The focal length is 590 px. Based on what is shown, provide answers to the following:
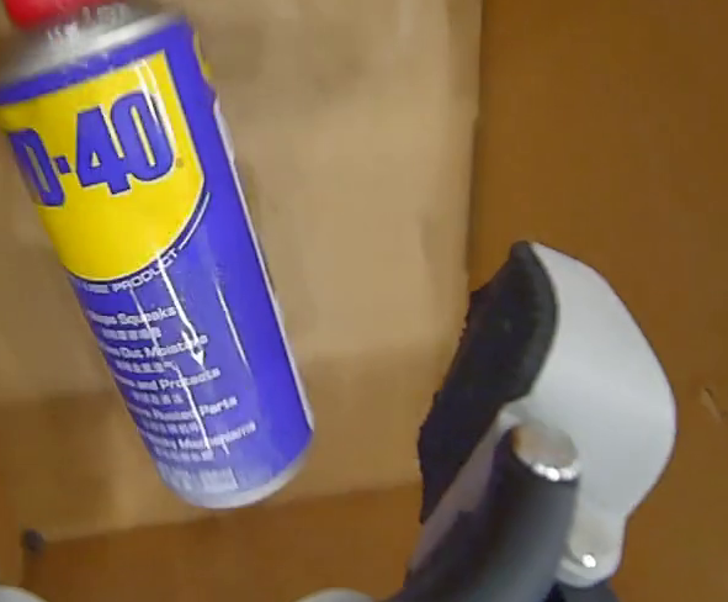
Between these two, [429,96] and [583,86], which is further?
[429,96]

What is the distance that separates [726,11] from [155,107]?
0.139m

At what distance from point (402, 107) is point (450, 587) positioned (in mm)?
199

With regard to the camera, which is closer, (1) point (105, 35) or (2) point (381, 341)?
(1) point (105, 35)

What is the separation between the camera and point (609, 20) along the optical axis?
187mm

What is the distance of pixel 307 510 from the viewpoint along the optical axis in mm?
298

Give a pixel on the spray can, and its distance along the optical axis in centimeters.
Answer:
[150,214], 12.7 centimeters

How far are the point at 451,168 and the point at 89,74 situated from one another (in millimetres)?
174

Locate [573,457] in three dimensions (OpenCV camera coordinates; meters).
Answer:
(0.025, 0.019, 0.081)

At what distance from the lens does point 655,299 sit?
0.194 meters

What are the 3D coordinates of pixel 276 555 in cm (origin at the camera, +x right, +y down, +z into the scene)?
(-4.0, 11.6, 27.1)

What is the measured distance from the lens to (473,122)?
25.4 cm

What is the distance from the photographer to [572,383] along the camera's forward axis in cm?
8.7

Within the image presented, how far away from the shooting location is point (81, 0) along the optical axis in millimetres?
113

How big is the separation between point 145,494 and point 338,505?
95 mm

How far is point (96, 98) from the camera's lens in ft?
0.371

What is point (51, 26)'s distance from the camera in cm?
11.0

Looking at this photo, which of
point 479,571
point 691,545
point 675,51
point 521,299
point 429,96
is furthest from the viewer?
point 429,96
